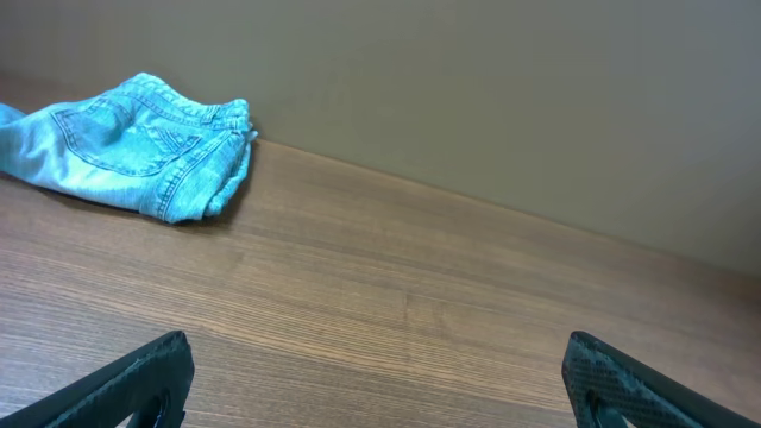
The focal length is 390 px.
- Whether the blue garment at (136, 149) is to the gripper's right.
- No.
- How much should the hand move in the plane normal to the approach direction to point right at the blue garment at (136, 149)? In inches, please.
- 10.6 inches to the left / 1.9 inches down.
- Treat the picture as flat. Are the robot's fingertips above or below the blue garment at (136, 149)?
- Below.
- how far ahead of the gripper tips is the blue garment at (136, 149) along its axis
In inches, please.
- 13.4 inches.
